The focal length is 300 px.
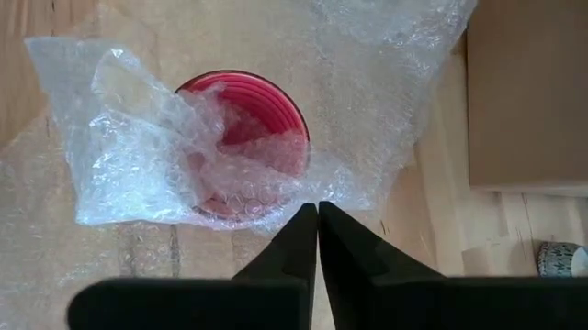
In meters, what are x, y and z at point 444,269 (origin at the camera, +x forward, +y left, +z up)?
(0.339, -0.173, -0.118)

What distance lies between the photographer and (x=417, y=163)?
0.34 meters

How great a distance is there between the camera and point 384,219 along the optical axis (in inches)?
12.52

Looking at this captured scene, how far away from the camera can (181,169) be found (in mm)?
149

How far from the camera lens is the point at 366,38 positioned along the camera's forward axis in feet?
1.12

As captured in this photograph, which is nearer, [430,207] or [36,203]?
[36,203]

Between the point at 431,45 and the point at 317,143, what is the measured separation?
0.704ft

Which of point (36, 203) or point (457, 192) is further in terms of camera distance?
point (457, 192)

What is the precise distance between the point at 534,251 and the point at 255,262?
0.48 meters

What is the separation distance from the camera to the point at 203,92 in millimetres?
167

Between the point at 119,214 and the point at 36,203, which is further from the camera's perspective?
the point at 36,203

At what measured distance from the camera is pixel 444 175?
35.7 centimetres

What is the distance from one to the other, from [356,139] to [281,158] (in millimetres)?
162

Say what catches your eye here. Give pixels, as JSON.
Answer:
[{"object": "wrap", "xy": [303, 187]}]

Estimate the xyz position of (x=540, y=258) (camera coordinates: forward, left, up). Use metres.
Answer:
(0.394, -0.331, -0.124)

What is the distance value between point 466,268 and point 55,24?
0.47 m

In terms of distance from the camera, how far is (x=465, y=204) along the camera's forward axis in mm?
364

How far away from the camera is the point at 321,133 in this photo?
0.995ft
